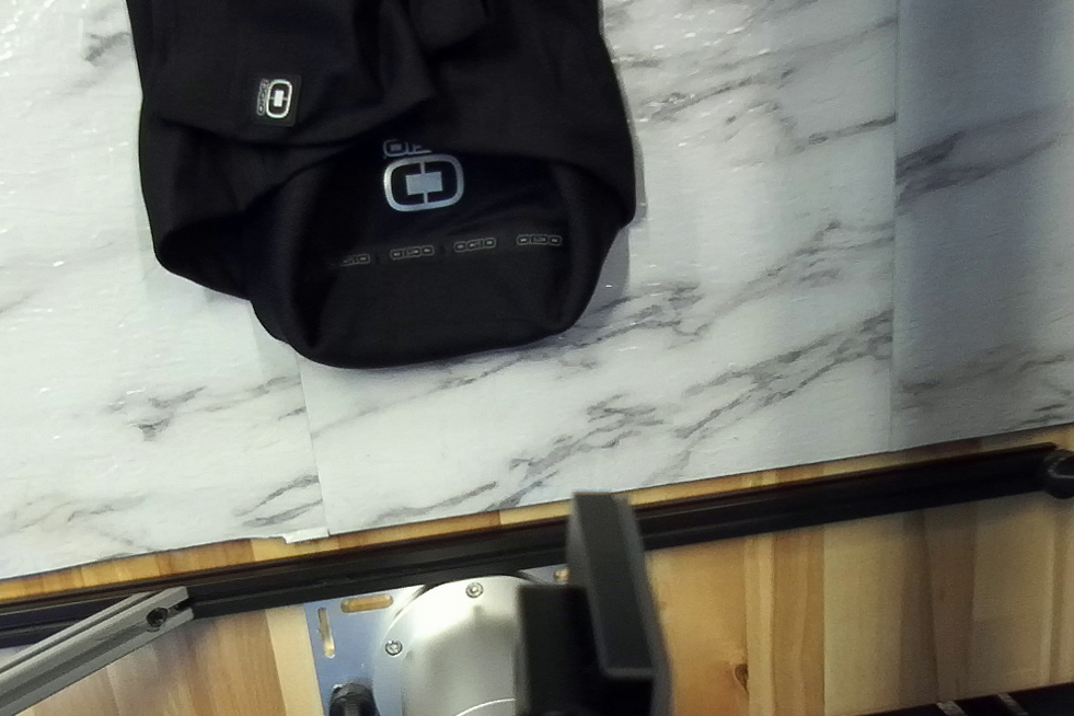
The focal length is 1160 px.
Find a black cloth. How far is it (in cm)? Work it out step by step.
Position in the image: (388, 139)
Endpoints: (141, 153), (621, 100)
Apparent size = sqrt((621 - 141)**2 + (153 - 100)**2) = 483 px
Real size ~ 21.4 cm
Distance = focal length * real size / apparent size = 1160 * 21.4 / 483 = 51.4 cm
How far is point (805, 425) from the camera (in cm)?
61.3
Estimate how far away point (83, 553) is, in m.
0.602
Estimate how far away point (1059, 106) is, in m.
0.563
